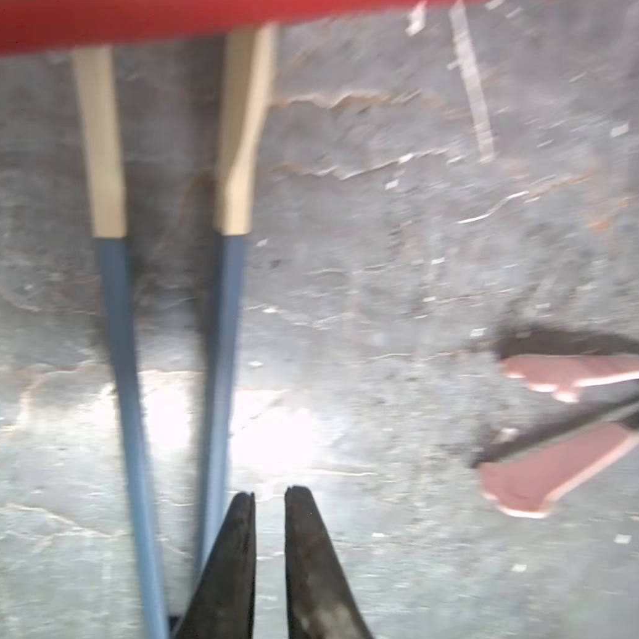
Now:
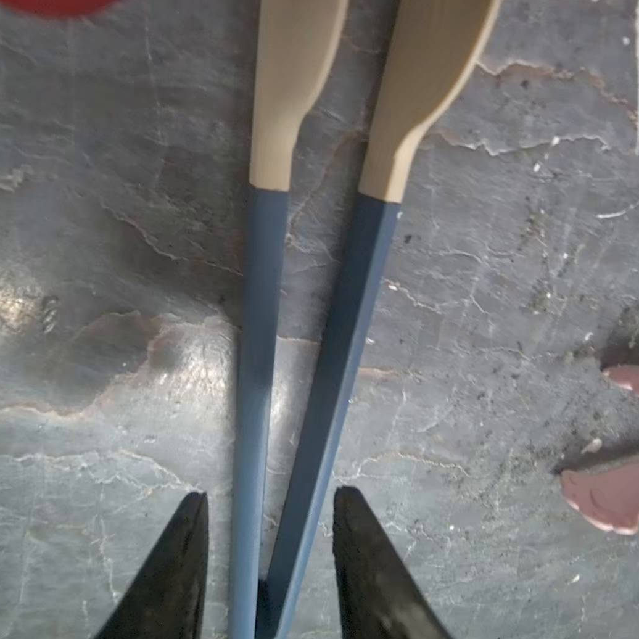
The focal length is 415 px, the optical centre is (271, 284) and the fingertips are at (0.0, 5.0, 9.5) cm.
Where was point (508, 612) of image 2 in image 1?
[456, 612]
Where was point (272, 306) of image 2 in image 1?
[131, 345]
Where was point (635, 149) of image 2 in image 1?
[484, 158]
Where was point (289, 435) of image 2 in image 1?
[189, 466]
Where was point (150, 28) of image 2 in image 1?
out of view
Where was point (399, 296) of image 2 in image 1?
[277, 318]
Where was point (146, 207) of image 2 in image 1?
out of view
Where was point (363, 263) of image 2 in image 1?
[219, 293]
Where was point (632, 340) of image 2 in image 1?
[521, 330]
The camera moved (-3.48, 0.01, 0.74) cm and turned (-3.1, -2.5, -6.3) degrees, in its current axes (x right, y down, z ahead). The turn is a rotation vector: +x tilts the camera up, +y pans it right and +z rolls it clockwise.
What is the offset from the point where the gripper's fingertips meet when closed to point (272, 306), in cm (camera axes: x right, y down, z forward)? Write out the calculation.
Same point in image 1: (131, 345)
Lens distortion: small
Corrected for the turn = (131, 345) rotated by (3.1, 2.5, 6.3) degrees = (147, 307)
Parallax in x = 147 − 272 = -125 px
Pixels from centre = 147 − 271 = -124 px
Depth = (focal length × move right − pixels from centre × move ahead) ÷ parallax = (415 × (-3.48) − (-124) × 0.74) ÷ (-125) = (-1444.2 − (-91.76)) ÷ (-125) = -1352.44 ÷ (-125) = 10.8 cm
Right of the camera = (x − centre x) × depth ÷ focal length = (272 − 271) × 10.8 ÷ 415 = 0.0 cm
Down from the camera = (y − centre y) × depth ÷ focal length = (306 − 284) × 10.8 ÷ 415 = 0.6 cm
Offset = (right, down, depth) − fingertips = (0.0, 0.6, 10.8) − (0.0, 5.0, 9.5) = (0.0, -4.4, 1.3) cm
Would closing now pinch that exact spot? no
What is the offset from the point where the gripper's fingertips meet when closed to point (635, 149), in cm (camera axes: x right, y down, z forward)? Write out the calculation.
Same point in image 1: (484, 158)
Lens distortion: small
Corrected for the turn = (484, 158) rotated by (3.1, 2.5, 6.3) degrees = (526, 156)
Parallax in x = 526 − 635 = -109 px
Pixels from centre = 526 − 271 = 255 px
Depth = (focal length × move right − pixels from centre × move ahead) ÷ parallax = (415 × (-3.48) − 255 × 0.74) ÷ (-109) = (-1444.2 − 188.7) ÷ (-109) = -1632.9 ÷ (-109) = 15.0 cm
Right of the camera ≈ 13.2 cm
Down from the camera ≈ -4.6 cm
Offset = (right, down, depth) − fingertips = (13.2, -4.6, 15.0) − (0.0, 5.0, 9.5) = (13.2, -9.6, 5.5) cm
Would closing now pinch that exact spot? no
